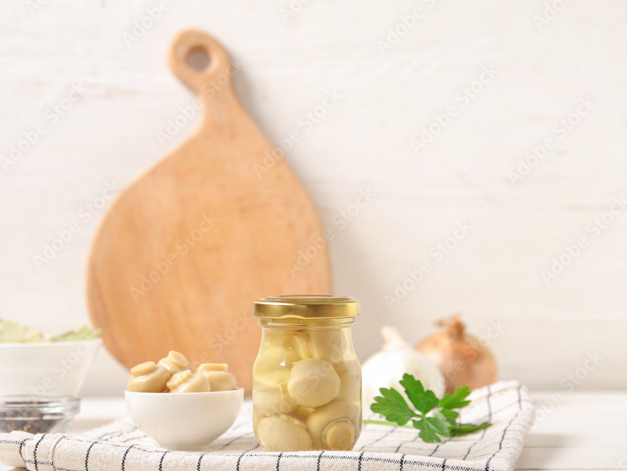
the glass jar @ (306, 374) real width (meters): 0.061
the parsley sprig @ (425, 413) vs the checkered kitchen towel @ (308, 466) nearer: checkered kitchen towel
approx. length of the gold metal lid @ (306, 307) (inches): 2.3
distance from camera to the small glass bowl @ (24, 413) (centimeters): 67.5
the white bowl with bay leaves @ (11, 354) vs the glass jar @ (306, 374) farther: white bowl with bay leaves
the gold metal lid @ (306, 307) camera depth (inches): 23.4
